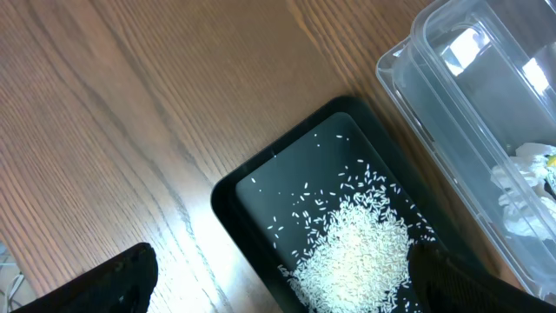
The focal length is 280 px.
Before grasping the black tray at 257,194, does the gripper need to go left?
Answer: Yes
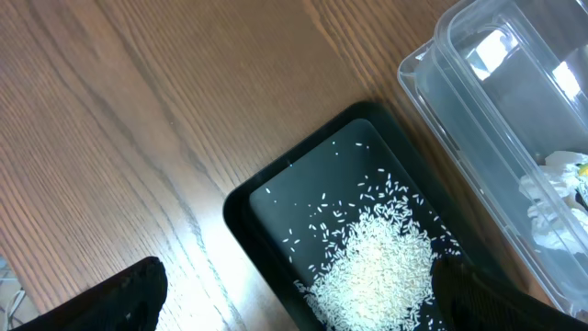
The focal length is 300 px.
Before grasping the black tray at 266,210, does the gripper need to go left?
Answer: Yes
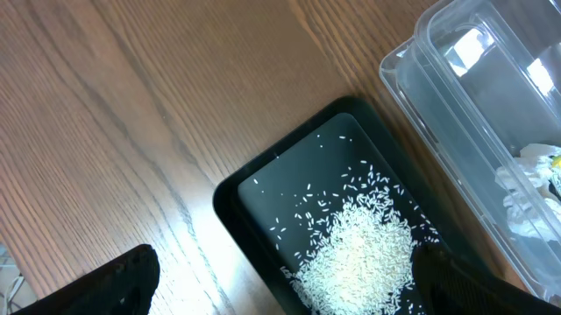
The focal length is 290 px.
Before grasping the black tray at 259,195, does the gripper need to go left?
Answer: Yes
